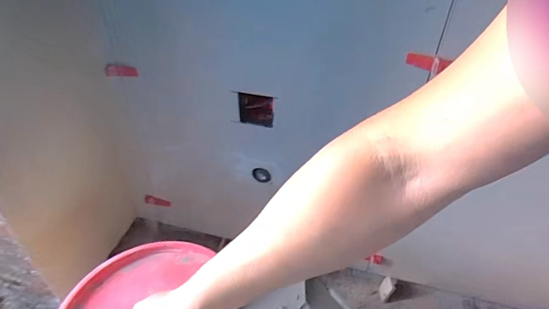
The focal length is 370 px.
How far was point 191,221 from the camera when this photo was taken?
3.428 feet

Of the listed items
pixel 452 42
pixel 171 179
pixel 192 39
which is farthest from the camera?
pixel 171 179

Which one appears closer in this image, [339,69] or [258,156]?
[339,69]

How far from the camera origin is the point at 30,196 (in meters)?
0.722

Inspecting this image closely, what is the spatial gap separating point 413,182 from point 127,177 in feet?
2.493

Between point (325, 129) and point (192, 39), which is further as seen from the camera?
point (325, 129)

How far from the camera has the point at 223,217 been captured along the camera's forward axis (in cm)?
98.4

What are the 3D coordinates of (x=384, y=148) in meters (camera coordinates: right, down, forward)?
(0.076, -0.004, 0.258)

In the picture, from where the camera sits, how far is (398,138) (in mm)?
254

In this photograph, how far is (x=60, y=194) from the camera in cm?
77.5

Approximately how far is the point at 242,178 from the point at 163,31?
1.193ft

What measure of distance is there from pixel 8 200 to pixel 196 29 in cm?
46.4

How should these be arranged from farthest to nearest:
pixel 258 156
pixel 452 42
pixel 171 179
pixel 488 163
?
pixel 171 179 > pixel 258 156 > pixel 452 42 > pixel 488 163

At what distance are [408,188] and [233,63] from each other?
1.596ft

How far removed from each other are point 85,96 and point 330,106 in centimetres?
48.0

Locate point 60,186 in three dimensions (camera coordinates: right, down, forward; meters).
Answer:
(-0.440, 0.065, 0.767)

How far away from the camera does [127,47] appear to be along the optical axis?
73.6cm

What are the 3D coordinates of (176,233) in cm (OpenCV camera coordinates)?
(-29.9, 24.2, 114.5)

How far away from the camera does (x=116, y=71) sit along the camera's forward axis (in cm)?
76.5

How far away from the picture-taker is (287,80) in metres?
0.694

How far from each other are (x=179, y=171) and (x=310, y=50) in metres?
0.443

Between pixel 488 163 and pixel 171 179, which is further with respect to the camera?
pixel 171 179

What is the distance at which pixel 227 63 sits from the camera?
2.240 feet
